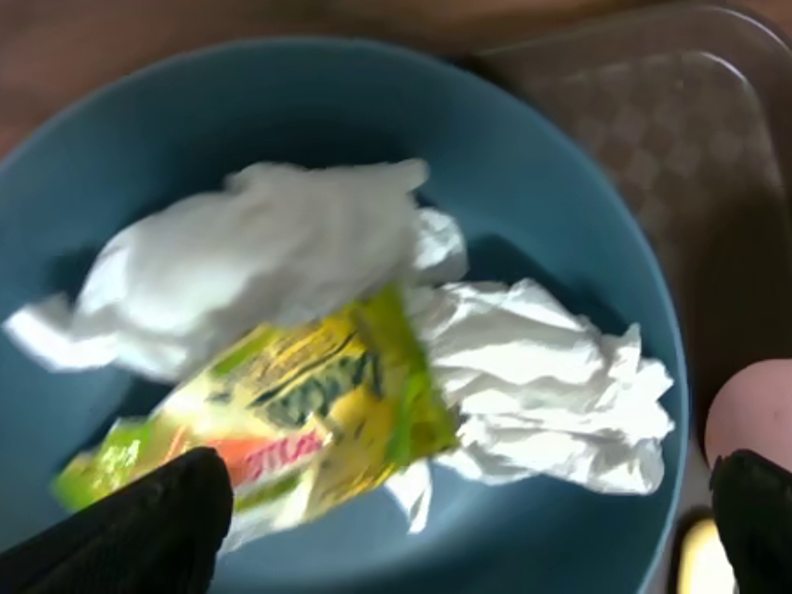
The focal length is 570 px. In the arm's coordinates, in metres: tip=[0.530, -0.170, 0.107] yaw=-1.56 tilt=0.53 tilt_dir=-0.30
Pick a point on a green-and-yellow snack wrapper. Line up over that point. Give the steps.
Green-and-yellow snack wrapper: pixel (300, 409)
Going straight down, the gripper lands at: (430, 421)
Offset right in the picture ~ -0.033 m
Offset up in the picture ~ 0.001 m
Picture right, in the arm's axes = (cos(yaw), sin(yaw)) = (cos(-1.56), sin(-1.56)) = (0.011, -1.000)
Picture up, in the arm's axes = (-sin(yaw), cos(yaw)) = (1.000, 0.011)
Move = offset right * picture right + offset up * picture up = -0.033 * (0.011, -1.000) + 0.001 * (1.000, 0.011) = (0.001, 0.033) m
Goal = tip + move = (0.530, -0.170) + (0.001, 0.033) = (0.531, -0.137) m
Distance to move = sqrt(0.001**2 + 0.033**2) = 0.033 m
Lined up before moving (within 0.02 m)? 0.033 >= 0.02, so no
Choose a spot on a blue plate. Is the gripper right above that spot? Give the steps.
Blue plate: pixel (11, 261)
Going straight down, the gripper lands at: (430, 421)
Offset right in the picture ~ -0.112 m
Offset up in the picture ~ 0.039 m
Picture right, in the arm's axes = (cos(yaw), sin(yaw)) = (cos(-1.56), sin(-1.56)) = (0.011, -1.000)
Picture up, in the arm's axes = (-sin(yaw), cos(yaw)) = (1.000, 0.011)
Move = offset right * picture right + offset up * picture up = -0.112 * (0.011, -1.000) + 0.039 * (1.000, 0.011) = (0.038, 0.112) m
Goal = tip + move = (0.530, -0.170) + (0.038, 0.112) = (0.568, -0.058) m
Distance to move = sqrt(0.038**2 + 0.112**2) = 0.118 m
Lined up (within 0.02 m)? 0.118 >= 0.02, so no
